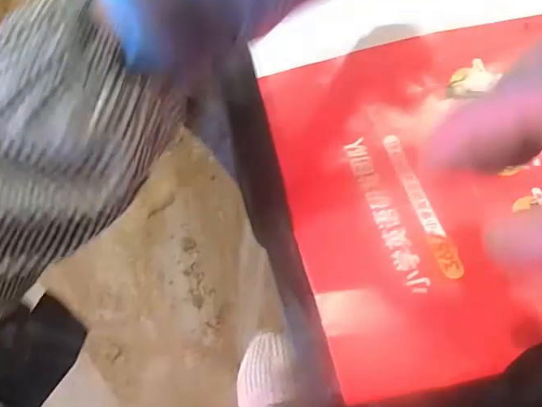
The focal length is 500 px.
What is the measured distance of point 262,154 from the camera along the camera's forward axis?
0.827ft

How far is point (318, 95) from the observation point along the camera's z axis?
28.5 centimetres

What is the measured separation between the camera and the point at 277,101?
0.29 meters

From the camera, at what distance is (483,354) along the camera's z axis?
0.19 metres

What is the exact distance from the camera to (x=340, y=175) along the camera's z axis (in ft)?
0.84

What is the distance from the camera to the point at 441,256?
0.724 ft

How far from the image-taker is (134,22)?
0.488 feet

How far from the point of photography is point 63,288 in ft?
2.14

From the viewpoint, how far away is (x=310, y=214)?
0.793 feet
